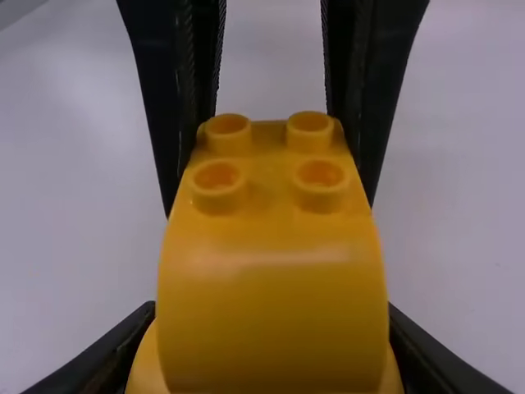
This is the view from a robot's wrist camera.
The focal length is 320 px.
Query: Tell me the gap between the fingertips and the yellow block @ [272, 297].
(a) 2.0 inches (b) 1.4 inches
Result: (a)
